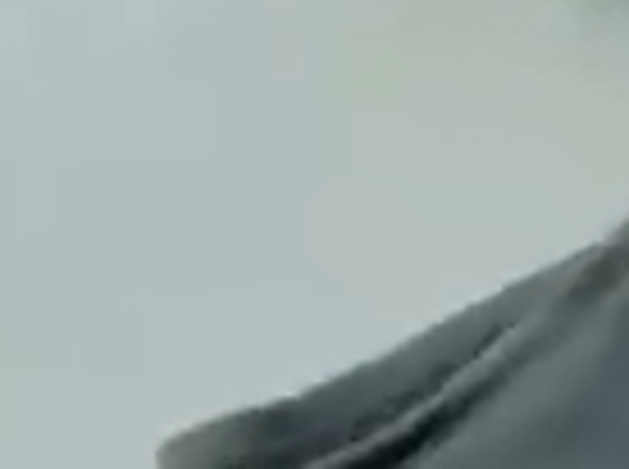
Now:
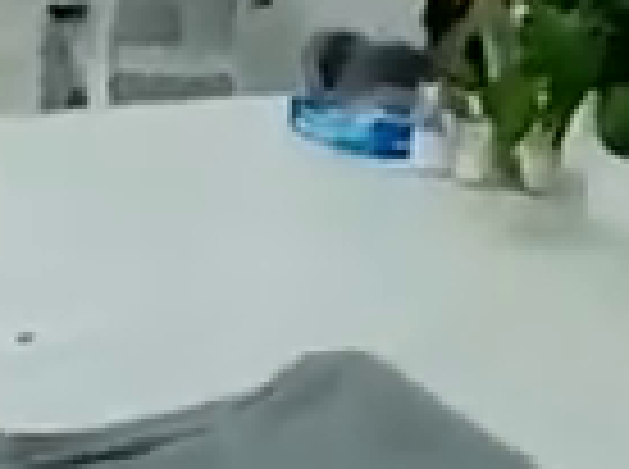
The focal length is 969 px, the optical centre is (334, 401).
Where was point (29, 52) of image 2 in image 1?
out of view
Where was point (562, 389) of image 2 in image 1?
[502, 74]
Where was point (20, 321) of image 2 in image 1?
out of view
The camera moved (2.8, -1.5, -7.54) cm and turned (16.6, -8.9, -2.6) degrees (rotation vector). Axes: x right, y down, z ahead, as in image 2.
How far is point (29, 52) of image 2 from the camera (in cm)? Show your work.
Match in image 1: out of view, so can't triangulate
Depth ≈ 256.0 cm
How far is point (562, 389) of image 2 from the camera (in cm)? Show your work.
Match in image 1: (502, 74)
Lens distortion: too large to triangulate
Depth ≈ 52.2 cm
